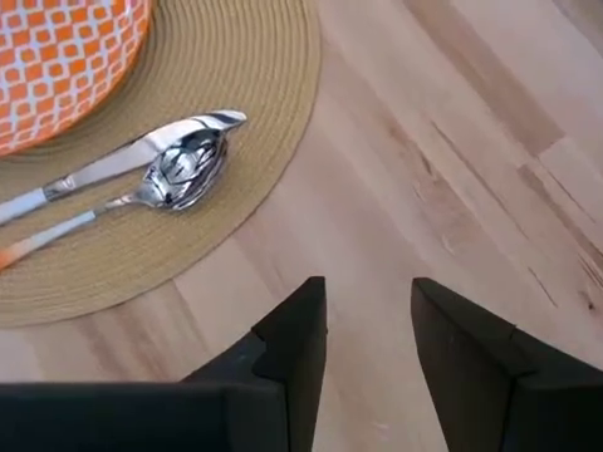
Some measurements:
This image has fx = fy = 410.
Pointing the fingers straight at the knife near (84, 170) calls for a shift of 16.6cm to the left and 0.1cm up.
From the fingertips, the distance to the spoon near (173, 166) comes to 17.4cm.
Counting only the direction the gripper points, the knife near (84, 170) is ahead of the jaw tips by 15.2cm.
